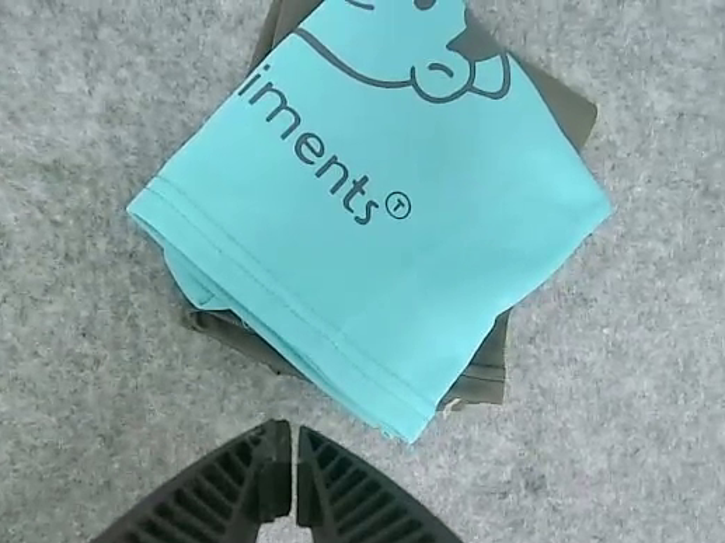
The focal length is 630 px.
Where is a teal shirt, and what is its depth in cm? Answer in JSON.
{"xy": [393, 239], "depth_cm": 26.1}
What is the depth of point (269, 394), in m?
0.294
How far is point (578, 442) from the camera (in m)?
0.347
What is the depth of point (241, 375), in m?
0.289
